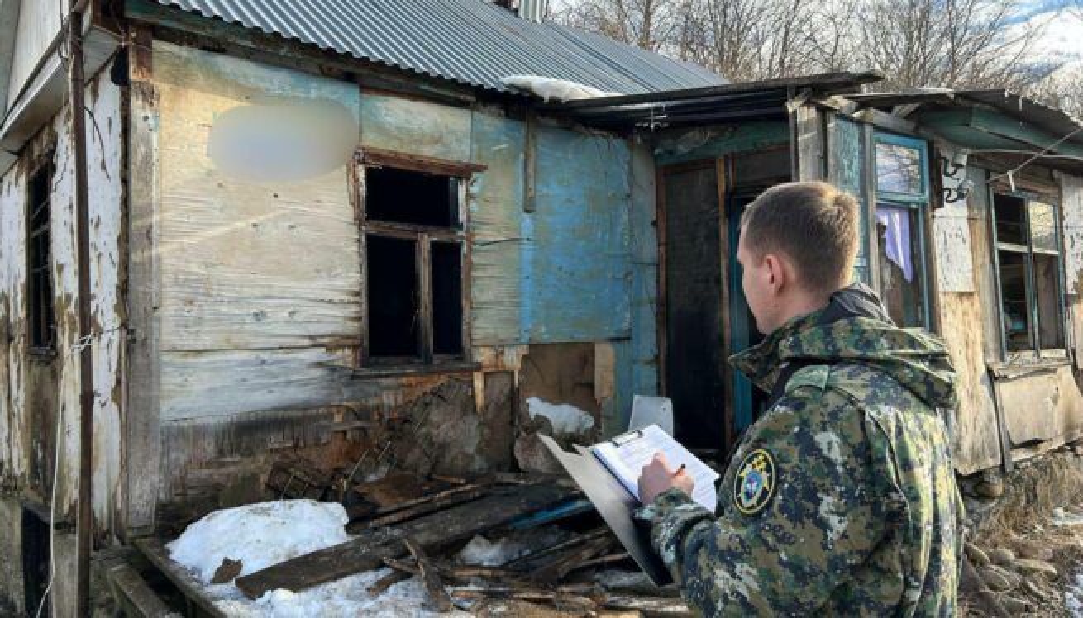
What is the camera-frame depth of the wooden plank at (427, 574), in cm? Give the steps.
Edge pixels: (409, 537), (444, 612)
Real size across the view ≈ 41.3 cm
Size in pixels = √((444 − 409)² + (612 − 537)²) = 83 px
Focal length ≈ 730 px
Distance = focal length × real size ÷ size in pixels = 730 × 41.3 ÷ 83 = 363.2 cm
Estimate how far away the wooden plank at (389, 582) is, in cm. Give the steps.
Edge pixels: (370, 594), (409, 573)
Real size across the view ≈ 22.3 cm
Size in pixels = √((409 − 370)² + (594 − 573)²) = 44 px
Distance = focal length × real size ÷ size in pixels = 730 × 22.3 ÷ 44 = 370.0 cm
